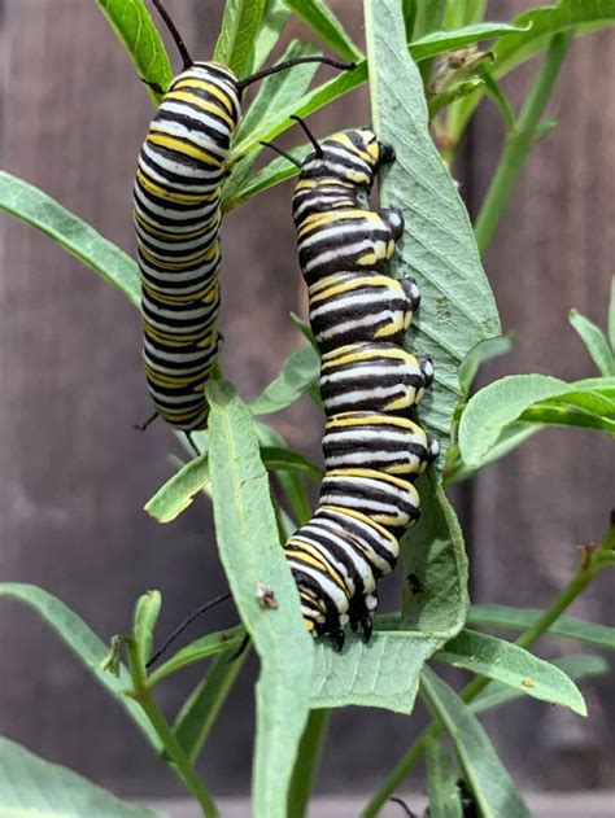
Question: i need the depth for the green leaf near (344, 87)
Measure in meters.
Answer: 0.118 meters

